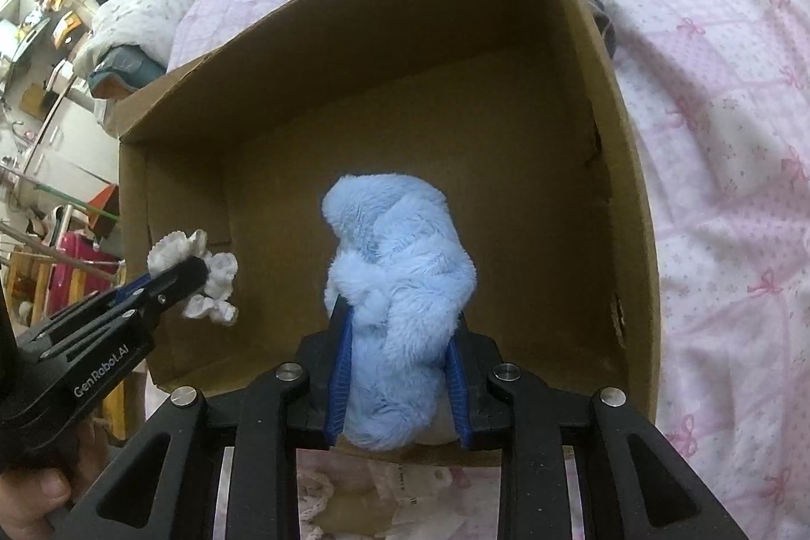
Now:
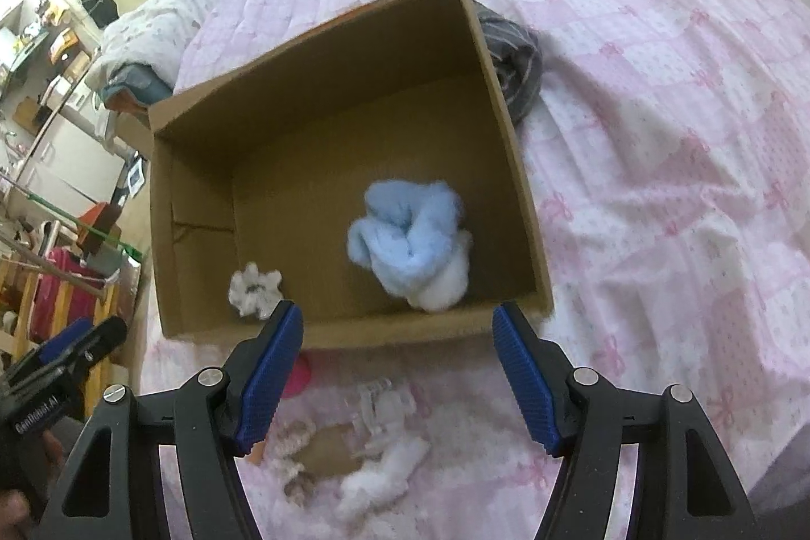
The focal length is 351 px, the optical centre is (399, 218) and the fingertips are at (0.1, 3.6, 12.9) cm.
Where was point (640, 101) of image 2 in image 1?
[735, 101]
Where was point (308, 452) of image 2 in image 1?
[326, 516]
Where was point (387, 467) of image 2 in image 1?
out of view
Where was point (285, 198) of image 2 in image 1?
[288, 203]
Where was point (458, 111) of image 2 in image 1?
[512, 95]
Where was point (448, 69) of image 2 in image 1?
[498, 39]
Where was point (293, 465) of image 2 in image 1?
[310, 529]
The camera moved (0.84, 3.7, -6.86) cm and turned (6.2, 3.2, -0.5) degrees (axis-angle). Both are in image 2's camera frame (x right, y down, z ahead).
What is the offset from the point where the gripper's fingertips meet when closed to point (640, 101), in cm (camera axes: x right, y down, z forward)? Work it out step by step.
In image 1: (735, 101)
Lens distortion: too large to triangulate
Estimated depth ~ 21.7 cm
Right of the camera ~ 19.0 cm
Down from the camera ~ -9.2 cm
Offset = (right, down, depth) - fingertips = (19.0, -9.2, 21.7) - (0.1, 3.6, 12.9) = (18.9, -12.8, 8.8) cm
Would the fingertips close on that exact spot? no
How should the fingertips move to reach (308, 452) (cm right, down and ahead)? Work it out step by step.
In image 1: (326, 516)
Lens distortion: too large to triangulate
Estimated depth ~ 20.2 cm
Right of the camera ~ -6.4 cm
Down from the camera ~ 16.6 cm
Offset = (right, down, depth) - fingertips = (-6.4, 16.6, 20.2) - (0.1, 3.6, 12.9) = (-6.5, 13.0, 7.3) cm
Would the fingertips close on that exact spot? no
